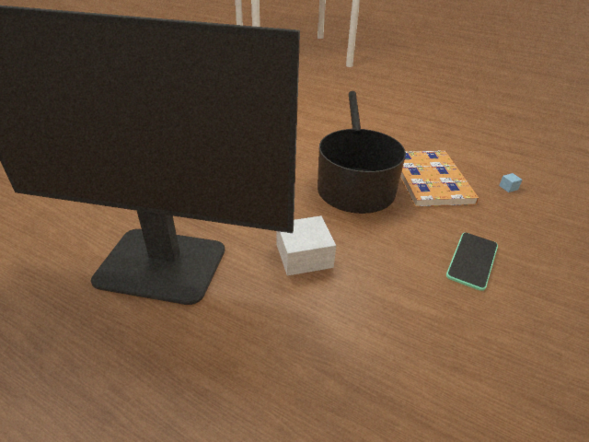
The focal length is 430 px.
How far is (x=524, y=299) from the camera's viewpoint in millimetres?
805

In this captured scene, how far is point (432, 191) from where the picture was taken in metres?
1.037

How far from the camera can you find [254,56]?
55.1 centimetres

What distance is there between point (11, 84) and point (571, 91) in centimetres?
175.9

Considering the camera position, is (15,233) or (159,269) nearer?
(159,269)

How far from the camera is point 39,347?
2.294ft

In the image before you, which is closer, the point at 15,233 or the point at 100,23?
the point at 100,23

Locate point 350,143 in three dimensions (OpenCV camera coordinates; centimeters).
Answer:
(14.2, -19.8, 109.6)

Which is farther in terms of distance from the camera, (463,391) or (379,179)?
(379,179)

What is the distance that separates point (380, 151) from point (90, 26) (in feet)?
2.346

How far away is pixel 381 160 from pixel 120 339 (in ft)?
2.387

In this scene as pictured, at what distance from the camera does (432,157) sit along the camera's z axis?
45.62 inches

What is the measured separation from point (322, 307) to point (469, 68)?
4.663 ft

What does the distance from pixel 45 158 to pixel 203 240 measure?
12.64 inches

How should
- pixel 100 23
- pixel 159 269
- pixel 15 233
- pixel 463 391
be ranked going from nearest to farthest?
1. pixel 100 23
2. pixel 463 391
3. pixel 159 269
4. pixel 15 233

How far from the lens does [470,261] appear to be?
87.0 centimetres

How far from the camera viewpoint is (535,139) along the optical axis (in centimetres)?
129.9

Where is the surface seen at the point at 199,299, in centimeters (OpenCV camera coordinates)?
(-17.2, 14.2, 77.6)

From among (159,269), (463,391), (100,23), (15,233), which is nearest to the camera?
(100,23)

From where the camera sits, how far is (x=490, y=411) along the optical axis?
63.6 centimetres

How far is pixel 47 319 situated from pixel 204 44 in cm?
53.8

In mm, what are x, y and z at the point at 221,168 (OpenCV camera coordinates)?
(-114, -82, 670)

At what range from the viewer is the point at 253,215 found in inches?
28.27
